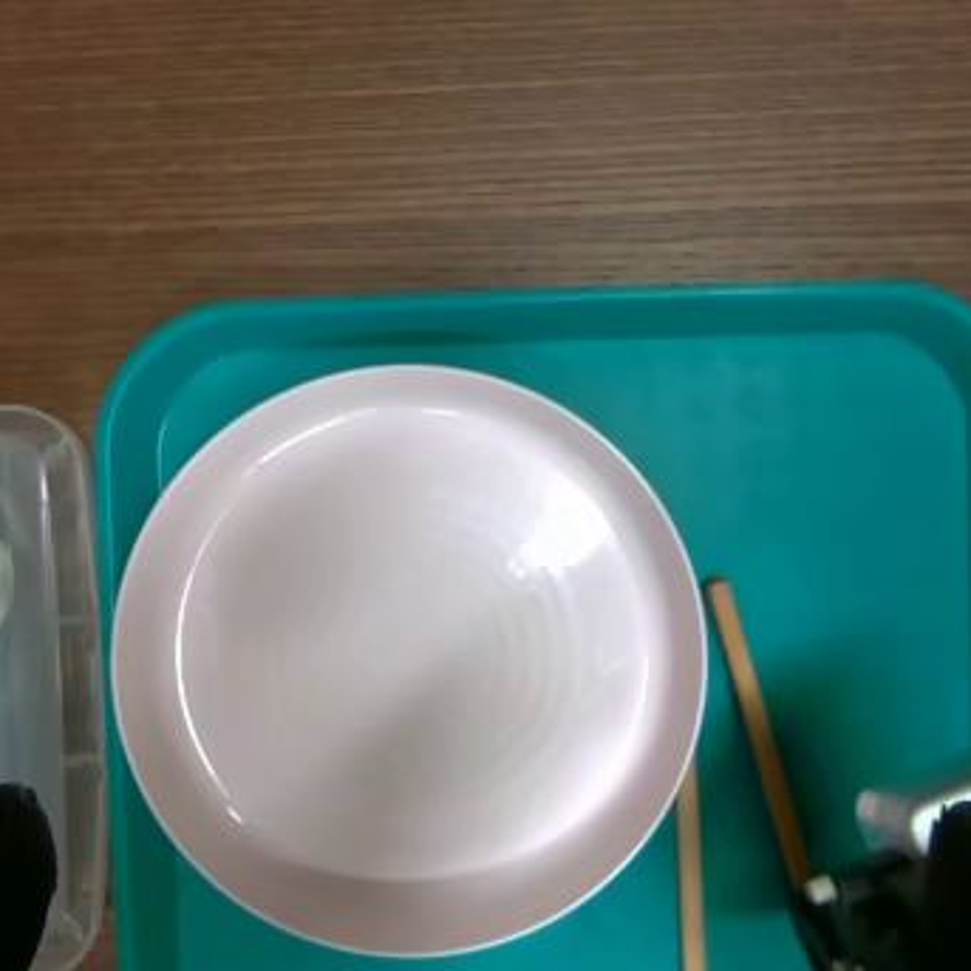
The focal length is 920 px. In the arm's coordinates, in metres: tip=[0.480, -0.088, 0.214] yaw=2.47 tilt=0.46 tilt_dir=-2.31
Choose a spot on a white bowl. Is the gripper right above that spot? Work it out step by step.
White bowl: at (411, 624)
Spot straight below the gripper: (468, 613)
Error right in the image ≈ -0.019 m
Error up in the image ≈ -0.004 m
Image right, in the arm's axes = (cos(yaw), sin(yaw)) = (cos(2.47), sin(2.47)) = (-0.783, 0.622)
Image up, in the arm's axes = (-sin(yaw), cos(yaw)) = (-0.622, -0.783)
Move = error right × image right + error up × image up = -0.019 × (-0.783, 0.622) + (-0.004) × (-0.622, -0.783) = (0.017, -0.009) m
Target = tip + move = (0.480, -0.088) + (0.017, -0.009) = (0.497, -0.097) m
Length of the move = √(0.017² + (-0.009)²) = 0.019 m
Lined up (within 0.02 m)? 0.019 < 0.02, so yes
